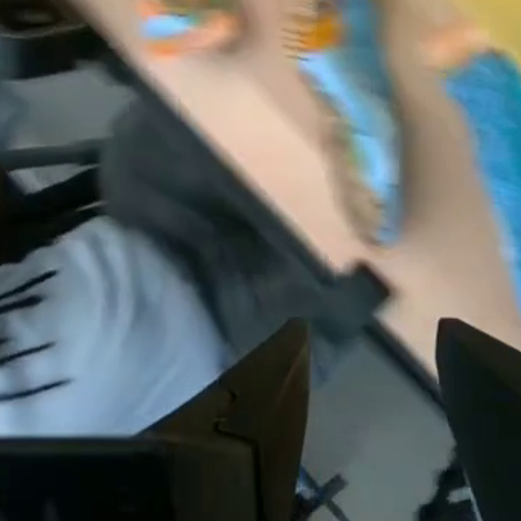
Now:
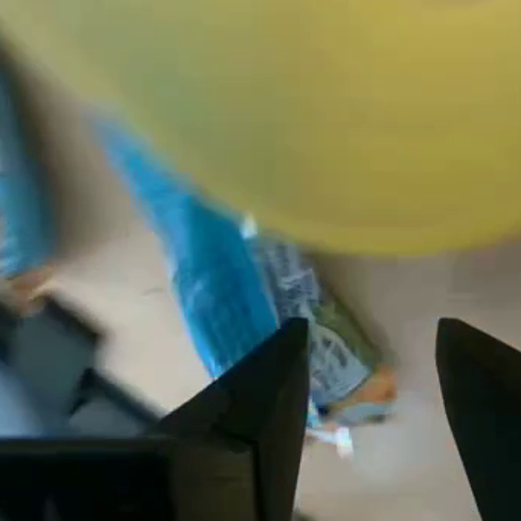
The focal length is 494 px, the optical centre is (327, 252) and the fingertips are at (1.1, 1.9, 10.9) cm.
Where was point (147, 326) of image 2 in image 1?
[432, 290]
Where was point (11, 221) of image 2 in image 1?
[392, 212]
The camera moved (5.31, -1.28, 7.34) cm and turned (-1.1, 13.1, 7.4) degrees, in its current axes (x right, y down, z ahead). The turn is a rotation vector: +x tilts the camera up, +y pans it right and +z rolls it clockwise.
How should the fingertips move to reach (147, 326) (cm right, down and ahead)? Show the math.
In image 1: (432, 290)
Lens distortion: small
Corrected for the turn = (432, 290) rotated by (1.1, -13.1, -7.4) degrees = (321, 273)
Disparity in x = 321 - 147 = 174 px
Pixels from centre = 321 - 327 = -6 px
Depth = (focal length · move right - pixels from centre · move ahead) / disparity = (494 · 5.31 - (-6) · 7.34) / 174 = (2623.14 - (-44.04)) / 174 = 2667.18 / 174 = 15.3 cm
Right of the camera = (x - centre x) · depth / focal length = (147 - 327) · 15.3 / 494 = -5.6 cm
Down from the camera = (y - centre y) · depth / focal length = (326 - 252) · 15.3 / 494 = 2.3 cm
Offset = (right, down, depth) - fingertips = (-5.6, 2.3, 15.3) - (1.1, 1.9, 10.9) = (-6.7, 0.4, 4.4) cm
Between the fingers? no
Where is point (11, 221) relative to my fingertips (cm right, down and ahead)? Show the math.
In image 1: (392, 212)
Lens distortion: small
Corrected for the turn = (392, 212) rotated by (1.1, -13.1, -7.4) degrees = (273, 202)
Disparity in x = 273 - 11 = 262 px
Pixels from centre = 273 - 327 = -54 px
Depth = (focal length · move right - pixels from centre · move ahead) / disparity = (494 · 5.31 - (-54) · 7.34) / 262 = (2623.14 - (-396.36)) / 262 = 3019.5 / 262 = 11.5 cm
Right of the camera = (x - centre x) · depth / focal length = (11 - 327) · 11.5 / 494 = -7.4 cm
Down from the camera = (y - centre y) · depth / focal length = (221 - 252) · 11.5 / 494 = -0.7 cm
Offset = (right, down, depth) - fingertips = (-7.4, -0.7, 11.5) - (1.1, 1.9, 10.9) = (-8.5, -2.6, 0.6) cm
Between the fingers? no
